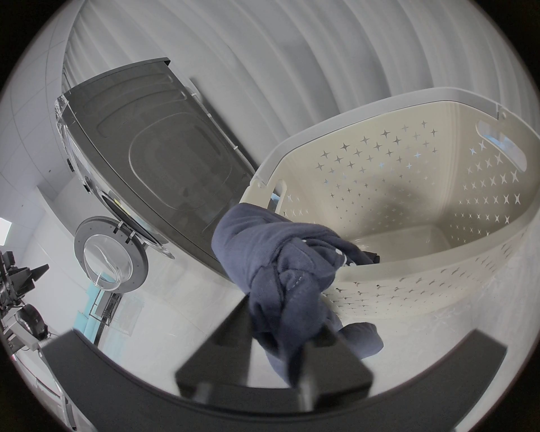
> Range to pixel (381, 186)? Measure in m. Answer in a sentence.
Pixel (381, 186) sits 0.273 metres from the camera.
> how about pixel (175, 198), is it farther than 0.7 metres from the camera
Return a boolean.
False
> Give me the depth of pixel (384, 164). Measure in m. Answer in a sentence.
Measured from the camera, pixel (384, 164) is 0.237 metres away.
